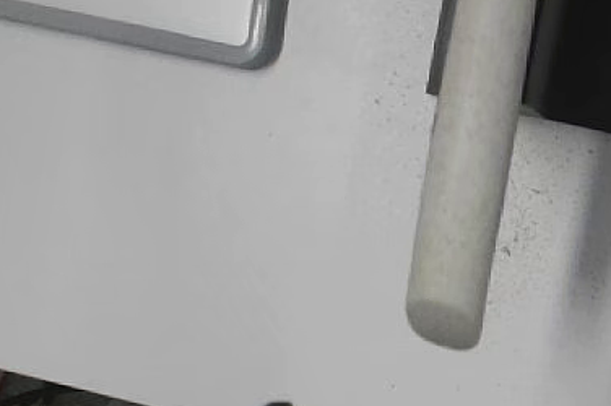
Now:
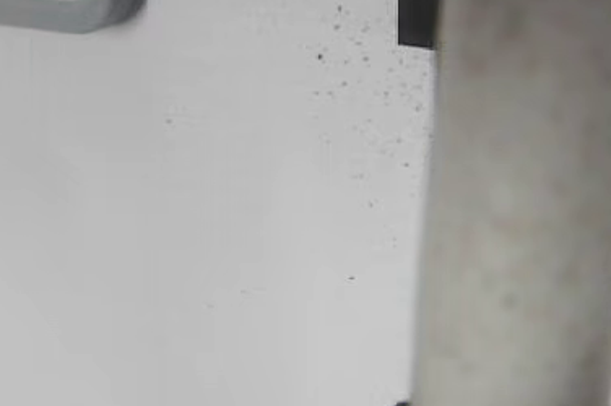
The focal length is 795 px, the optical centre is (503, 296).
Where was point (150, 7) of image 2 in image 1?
[281, 60]
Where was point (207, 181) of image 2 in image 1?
[283, 176]
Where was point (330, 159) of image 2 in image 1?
[369, 167]
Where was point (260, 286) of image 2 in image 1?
[298, 259]
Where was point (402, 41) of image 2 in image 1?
[427, 92]
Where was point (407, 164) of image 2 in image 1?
[418, 175]
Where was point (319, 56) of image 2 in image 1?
[376, 99]
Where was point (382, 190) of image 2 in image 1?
[398, 192]
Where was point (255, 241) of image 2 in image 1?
[304, 223]
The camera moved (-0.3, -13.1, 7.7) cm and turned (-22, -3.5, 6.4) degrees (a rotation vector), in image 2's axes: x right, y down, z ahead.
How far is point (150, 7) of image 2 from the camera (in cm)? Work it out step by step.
Same point in image 1: (281, 60)
Lens distortion: small
Without the rotation = (281, 60) rotated by (22, 3.5, -6.4) degrees = (243, -295)
Parallax in y = -295 - 7 = -302 px
Pixels from centre = -295 - 296 = -591 px
Depth = (focal length * move down - pixels from centre * move ahead) / parallax = (795 * (-13.1) - (-591) * 7.7) / (-302) = (-10414.5 - (-4550.7)) / (-302) = -5863.8 / (-302) = 19.4 cm
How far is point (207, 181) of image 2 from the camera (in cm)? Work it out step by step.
Same point in image 1: (283, 176)
Lens distortion: small
Without the rotation = (283, 176) rotated by (22, 3.5, -6.4) degrees = (276, -140)
Parallax in y = -140 - 181 = -321 px
Pixels from centre = -140 - 296 = -436 px
Depth = (focal length * move down - pixels from centre * move ahead) / parallax = (795 * (-13.1) - (-436) * 7.7) / (-321) = (-10414.5 - (-3357.2)) / (-321) = -7057.3 / (-321) = 22.0 cm
